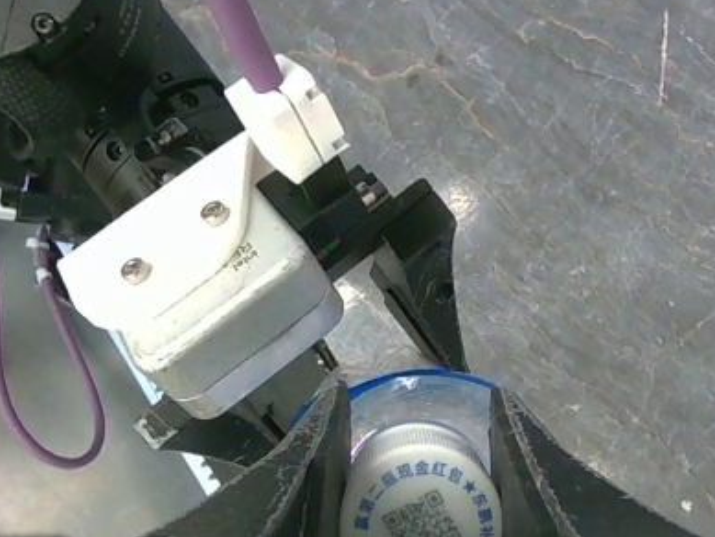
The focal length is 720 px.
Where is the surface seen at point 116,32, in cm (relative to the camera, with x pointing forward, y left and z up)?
(19.1, 6.0, 6.0)

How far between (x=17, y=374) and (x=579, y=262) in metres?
0.43

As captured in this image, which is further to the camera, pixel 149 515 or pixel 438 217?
pixel 149 515

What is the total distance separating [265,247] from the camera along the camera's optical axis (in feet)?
0.49

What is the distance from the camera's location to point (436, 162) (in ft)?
1.70

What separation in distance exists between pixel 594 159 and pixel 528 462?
0.43 m

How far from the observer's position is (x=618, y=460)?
469mm

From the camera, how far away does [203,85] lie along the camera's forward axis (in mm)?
245

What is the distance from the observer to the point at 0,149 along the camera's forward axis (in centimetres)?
26.1

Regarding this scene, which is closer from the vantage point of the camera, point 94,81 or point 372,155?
point 94,81

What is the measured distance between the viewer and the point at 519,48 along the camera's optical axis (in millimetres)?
512

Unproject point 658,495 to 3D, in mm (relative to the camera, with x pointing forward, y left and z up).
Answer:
(461, -204, -154)

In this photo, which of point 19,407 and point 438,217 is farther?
point 19,407

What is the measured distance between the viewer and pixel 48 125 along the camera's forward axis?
209 millimetres

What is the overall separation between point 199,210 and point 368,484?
7.4 centimetres

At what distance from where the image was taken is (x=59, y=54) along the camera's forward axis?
0.581 ft

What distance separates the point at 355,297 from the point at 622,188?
20.3 centimetres
